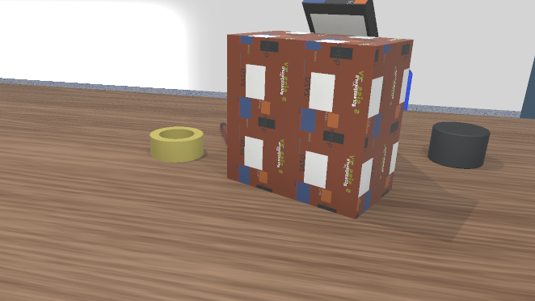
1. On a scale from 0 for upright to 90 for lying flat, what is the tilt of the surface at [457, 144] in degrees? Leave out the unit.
0
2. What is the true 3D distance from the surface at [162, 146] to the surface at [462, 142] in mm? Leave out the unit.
257
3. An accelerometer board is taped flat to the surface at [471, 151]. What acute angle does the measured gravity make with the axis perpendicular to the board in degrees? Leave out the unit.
90
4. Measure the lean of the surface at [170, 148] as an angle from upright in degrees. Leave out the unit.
0
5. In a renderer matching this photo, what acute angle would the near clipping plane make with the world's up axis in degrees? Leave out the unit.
19
